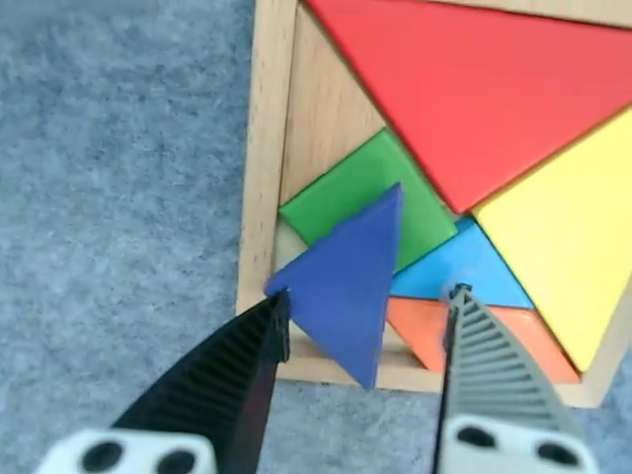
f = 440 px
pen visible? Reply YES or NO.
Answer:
NO.
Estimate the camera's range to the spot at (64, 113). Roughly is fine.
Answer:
12 centimetres.
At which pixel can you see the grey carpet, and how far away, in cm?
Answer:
(118, 197), 13 centimetres
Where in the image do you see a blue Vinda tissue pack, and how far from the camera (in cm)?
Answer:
Blue Vinda tissue pack not found.
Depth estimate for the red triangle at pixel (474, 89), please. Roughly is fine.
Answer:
11 centimetres.
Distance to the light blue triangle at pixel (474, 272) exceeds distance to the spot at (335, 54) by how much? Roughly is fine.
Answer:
2 centimetres.
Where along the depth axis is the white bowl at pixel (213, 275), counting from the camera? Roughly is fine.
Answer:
Not found.
